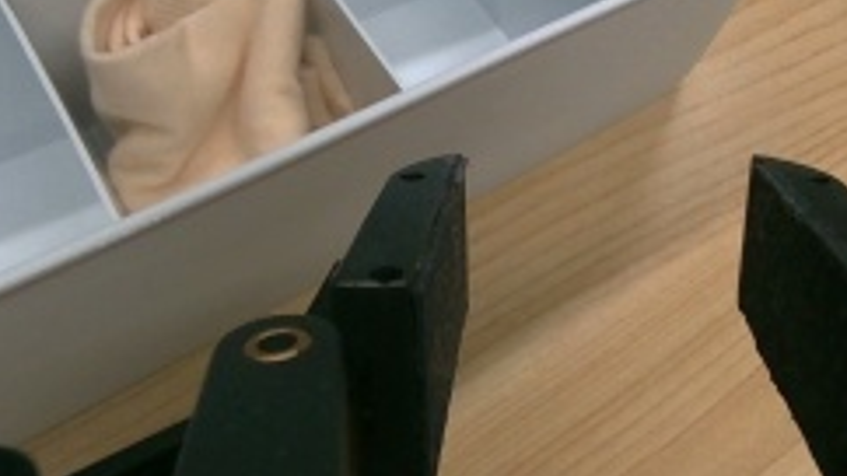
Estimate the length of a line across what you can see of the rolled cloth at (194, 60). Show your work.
Physical span: about 4.9 cm
Edge pixels: (92, 101), (304, 18)
Apparent span = sqrt((304 - 92)^2 + (101 - 18)^2) = 228 px
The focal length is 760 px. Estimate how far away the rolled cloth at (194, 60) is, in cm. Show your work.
Distance from the camera = focal length * physical span / apparent span = 760 * 4.9 / 228 = 16.3 cm
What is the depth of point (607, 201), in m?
0.225
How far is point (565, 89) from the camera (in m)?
0.181
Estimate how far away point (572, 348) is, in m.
0.201
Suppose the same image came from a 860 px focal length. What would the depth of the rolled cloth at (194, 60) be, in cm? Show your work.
Distance from the camera = focal length * physical span / apparent span = 860 * 4.9 / 228 = 18.5 cm
